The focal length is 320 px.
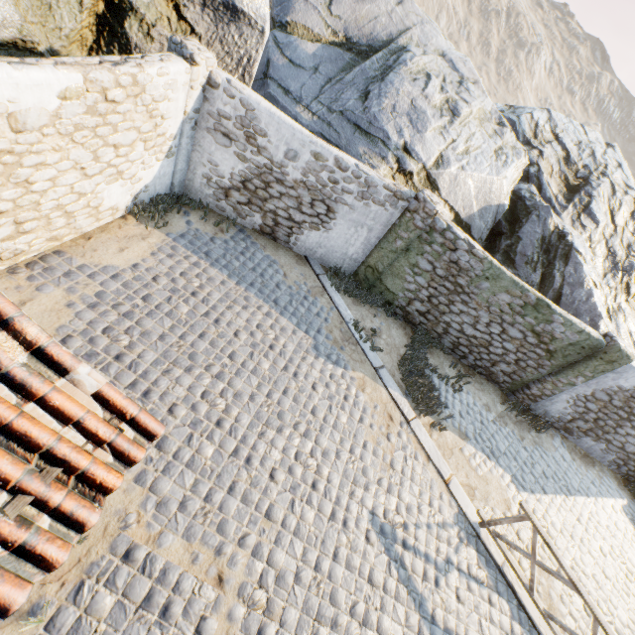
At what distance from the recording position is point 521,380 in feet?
32.0

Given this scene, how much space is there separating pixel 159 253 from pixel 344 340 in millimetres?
4775

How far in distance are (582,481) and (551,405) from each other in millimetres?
2274

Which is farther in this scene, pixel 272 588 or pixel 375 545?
pixel 375 545

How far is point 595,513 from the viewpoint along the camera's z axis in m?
8.85

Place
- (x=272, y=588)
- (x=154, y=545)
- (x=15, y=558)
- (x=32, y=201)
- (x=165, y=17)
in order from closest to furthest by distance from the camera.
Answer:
(x=15, y=558) → (x=154, y=545) → (x=272, y=588) → (x=32, y=201) → (x=165, y=17)

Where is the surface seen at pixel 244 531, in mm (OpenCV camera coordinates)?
(-1083, 3175, 4715)

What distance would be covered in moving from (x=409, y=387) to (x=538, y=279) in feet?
19.5

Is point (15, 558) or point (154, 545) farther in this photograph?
point (154, 545)

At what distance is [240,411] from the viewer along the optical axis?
576 centimetres

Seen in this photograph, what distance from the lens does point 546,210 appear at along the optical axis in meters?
10.3

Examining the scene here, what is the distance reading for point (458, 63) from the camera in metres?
11.3

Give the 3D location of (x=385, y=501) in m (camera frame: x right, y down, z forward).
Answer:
(1.30, 3.52, 6.07)

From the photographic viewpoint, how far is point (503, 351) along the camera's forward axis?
9.38m

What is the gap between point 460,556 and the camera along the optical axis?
20.2 feet

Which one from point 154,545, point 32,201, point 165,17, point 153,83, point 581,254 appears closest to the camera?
point 154,545

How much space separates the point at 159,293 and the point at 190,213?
282 centimetres

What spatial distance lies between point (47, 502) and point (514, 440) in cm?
1051

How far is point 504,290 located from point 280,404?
21.2ft

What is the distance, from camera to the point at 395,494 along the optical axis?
6.25 meters

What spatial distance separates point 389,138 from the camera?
27.6 ft

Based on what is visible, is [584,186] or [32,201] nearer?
[32,201]

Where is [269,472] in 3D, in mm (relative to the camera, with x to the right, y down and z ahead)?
(-814, 2627, 5371)
